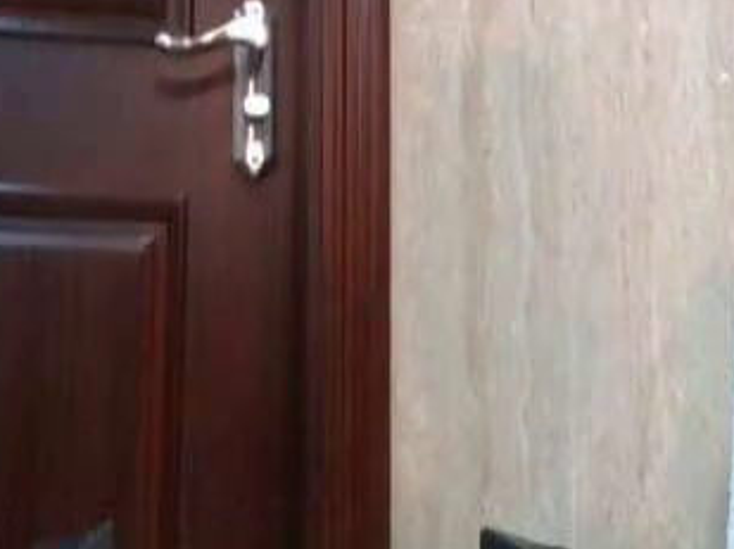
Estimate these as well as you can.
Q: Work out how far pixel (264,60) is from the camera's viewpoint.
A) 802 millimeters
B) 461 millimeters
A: A
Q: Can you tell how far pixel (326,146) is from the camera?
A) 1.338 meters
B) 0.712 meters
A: B
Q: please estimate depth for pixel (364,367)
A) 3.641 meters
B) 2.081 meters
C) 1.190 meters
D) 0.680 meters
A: D
